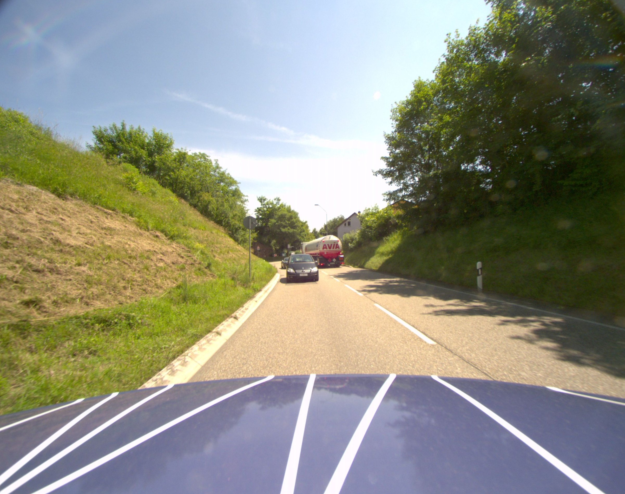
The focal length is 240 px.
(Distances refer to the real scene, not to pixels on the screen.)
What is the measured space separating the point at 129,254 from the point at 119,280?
162 centimetres

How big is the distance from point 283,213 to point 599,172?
162ft

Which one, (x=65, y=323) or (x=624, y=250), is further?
(x=624, y=250)

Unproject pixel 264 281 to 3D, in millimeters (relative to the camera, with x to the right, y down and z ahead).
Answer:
(-2324, 1716, 11412)

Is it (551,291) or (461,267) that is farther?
(461,267)

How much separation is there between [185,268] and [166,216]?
387 cm

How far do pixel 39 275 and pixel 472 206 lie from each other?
17.9 meters

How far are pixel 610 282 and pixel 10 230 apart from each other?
1325 cm

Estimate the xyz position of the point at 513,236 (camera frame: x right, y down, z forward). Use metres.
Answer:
(8.40, -0.43, 9.88)

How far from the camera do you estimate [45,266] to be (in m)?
4.32

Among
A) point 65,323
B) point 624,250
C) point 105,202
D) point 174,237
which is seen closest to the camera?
point 65,323

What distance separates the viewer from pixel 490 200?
13402 millimetres

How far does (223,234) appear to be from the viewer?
2116 centimetres

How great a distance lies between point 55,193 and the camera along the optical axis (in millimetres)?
6741

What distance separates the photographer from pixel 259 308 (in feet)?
23.8

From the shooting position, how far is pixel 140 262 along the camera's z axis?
6519 mm

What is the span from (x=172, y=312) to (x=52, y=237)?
3.07 metres

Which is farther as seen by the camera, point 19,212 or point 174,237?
point 174,237

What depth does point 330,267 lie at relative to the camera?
25.9m

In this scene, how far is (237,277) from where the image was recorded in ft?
33.3

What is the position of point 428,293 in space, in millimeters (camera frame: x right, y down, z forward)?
(4458, 1790, 9046)

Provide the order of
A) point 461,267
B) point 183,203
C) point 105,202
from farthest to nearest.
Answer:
point 183,203
point 461,267
point 105,202

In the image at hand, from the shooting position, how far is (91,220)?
6.99 metres
